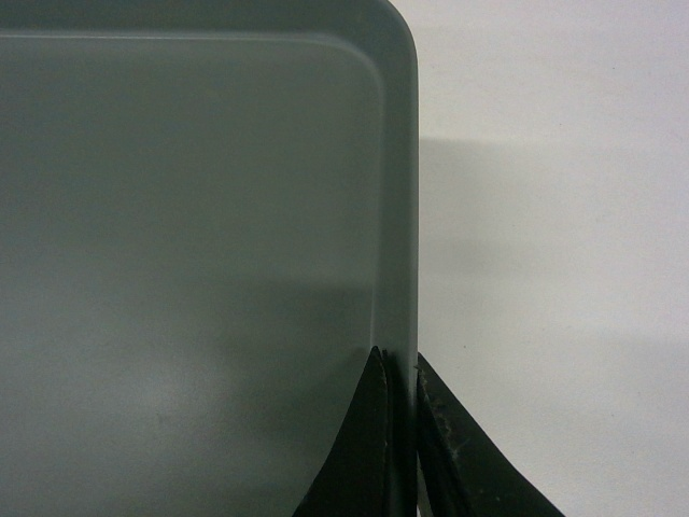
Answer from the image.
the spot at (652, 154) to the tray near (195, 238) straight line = 23 cm
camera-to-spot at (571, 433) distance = 17 cm
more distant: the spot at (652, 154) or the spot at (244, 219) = The spot at (652, 154)
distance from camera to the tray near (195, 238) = 12 cm
